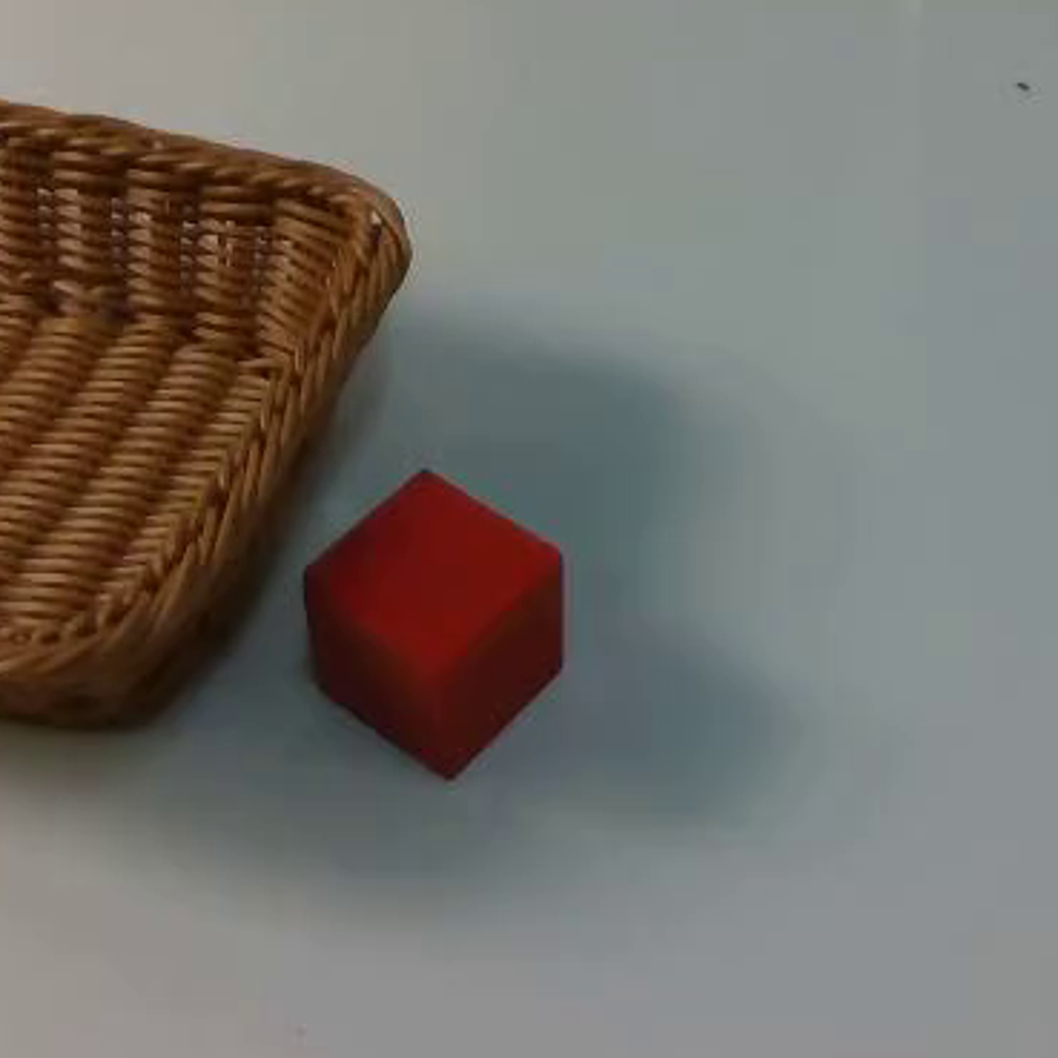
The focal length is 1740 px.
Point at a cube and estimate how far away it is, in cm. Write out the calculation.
Location: (437, 620)
Endpoints: (332, 543), (539, 693)
Size in pixels = sqrt((539 - 332)^2 + (693 - 543)^2) = 256 px
True size: about 6.9 cm
Distance = focal length * true size / size in pixels = 1740 * 6.9 / 256 = 46.9 cm
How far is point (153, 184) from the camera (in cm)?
53.3
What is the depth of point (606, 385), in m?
0.556
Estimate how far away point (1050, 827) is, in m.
0.444
